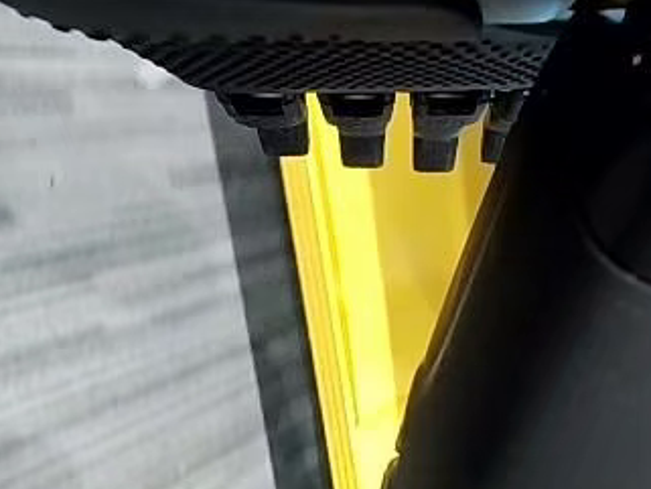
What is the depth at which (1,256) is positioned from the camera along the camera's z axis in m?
0.650

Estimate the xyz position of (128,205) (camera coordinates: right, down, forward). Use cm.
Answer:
(-22.0, -4.5, 73.3)

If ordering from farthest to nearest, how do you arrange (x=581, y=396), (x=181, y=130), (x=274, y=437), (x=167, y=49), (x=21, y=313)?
(x=274, y=437)
(x=181, y=130)
(x=21, y=313)
(x=167, y=49)
(x=581, y=396)

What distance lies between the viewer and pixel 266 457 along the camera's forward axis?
88.3cm

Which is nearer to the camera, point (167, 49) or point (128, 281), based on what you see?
point (167, 49)

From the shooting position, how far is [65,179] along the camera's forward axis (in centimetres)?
68.6

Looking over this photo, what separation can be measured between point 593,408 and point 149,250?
726 mm

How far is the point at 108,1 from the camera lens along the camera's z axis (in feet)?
0.224

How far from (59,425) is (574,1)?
0.733 meters

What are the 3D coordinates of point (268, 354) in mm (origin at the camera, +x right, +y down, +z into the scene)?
(-75, 151, 876)

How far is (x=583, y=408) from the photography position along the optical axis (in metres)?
0.062

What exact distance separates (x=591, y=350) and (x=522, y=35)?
0.124 ft

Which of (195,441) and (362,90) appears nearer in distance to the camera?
(362,90)

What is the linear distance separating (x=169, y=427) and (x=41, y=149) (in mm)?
351

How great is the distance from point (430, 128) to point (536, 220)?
8.5cm

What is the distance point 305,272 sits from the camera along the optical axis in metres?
0.689

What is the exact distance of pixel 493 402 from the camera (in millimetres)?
69

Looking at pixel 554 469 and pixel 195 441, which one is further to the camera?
pixel 195 441

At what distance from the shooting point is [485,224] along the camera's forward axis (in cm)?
7.0

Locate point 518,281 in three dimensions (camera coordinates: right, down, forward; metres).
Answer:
(0.021, 0.004, 0.064)

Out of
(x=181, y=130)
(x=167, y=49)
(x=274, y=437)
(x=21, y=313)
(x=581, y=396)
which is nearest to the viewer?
(x=581, y=396)

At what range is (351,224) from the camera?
0.681m
